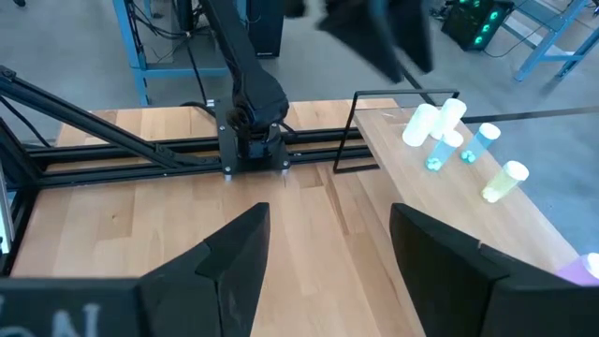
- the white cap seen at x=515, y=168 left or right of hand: right
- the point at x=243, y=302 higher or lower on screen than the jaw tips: lower
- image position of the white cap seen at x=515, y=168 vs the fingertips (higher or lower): higher
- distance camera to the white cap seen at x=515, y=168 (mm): 374
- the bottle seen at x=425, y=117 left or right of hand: right
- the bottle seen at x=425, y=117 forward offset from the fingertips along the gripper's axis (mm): 337
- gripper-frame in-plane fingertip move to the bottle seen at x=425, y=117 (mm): right: 175, then down: 32
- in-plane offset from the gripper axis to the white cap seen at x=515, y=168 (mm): right: 263, then down: 80
